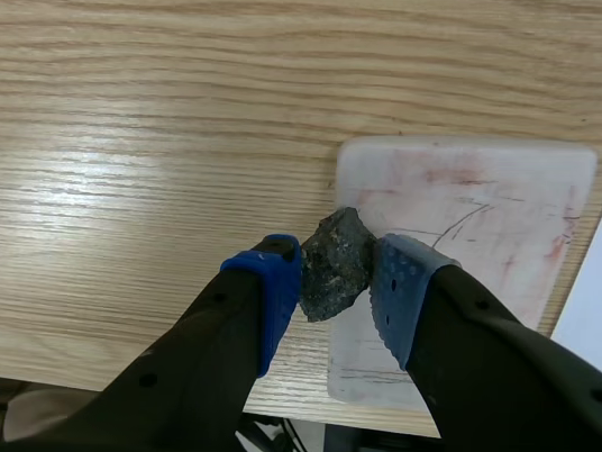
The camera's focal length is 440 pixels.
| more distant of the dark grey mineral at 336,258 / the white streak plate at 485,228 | the dark grey mineral |
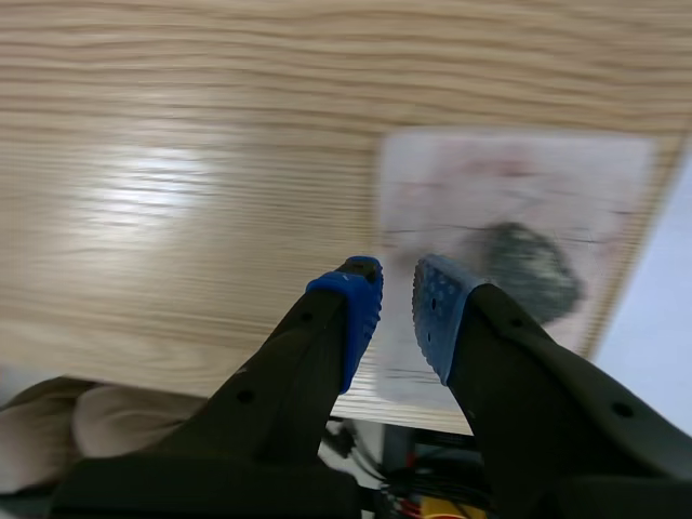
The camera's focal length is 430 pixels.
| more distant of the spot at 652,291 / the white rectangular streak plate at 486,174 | the spot at 652,291 |
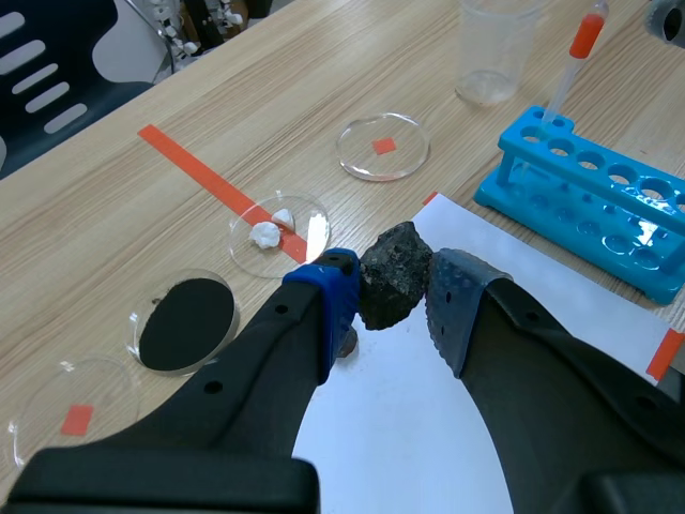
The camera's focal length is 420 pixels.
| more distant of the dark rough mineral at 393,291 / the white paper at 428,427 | the white paper |
